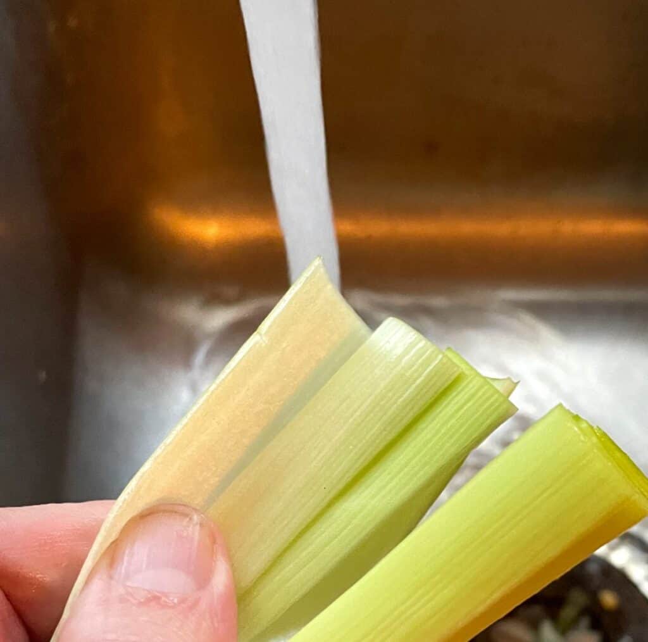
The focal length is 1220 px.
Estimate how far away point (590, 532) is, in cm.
18.1
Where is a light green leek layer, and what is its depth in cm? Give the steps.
Location: (328, 444)
Edge pixels: (231, 556), (427, 340)
Apparent size = √((427 - 231)² + (556 - 340)²) = 292 px
Physical size ≈ 4.8 cm
Distance from the camera = focal length · physical size / apparent size = 1220 · 4.8 / 292 = 20.1 cm
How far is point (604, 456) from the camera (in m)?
0.179
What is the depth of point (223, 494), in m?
0.203
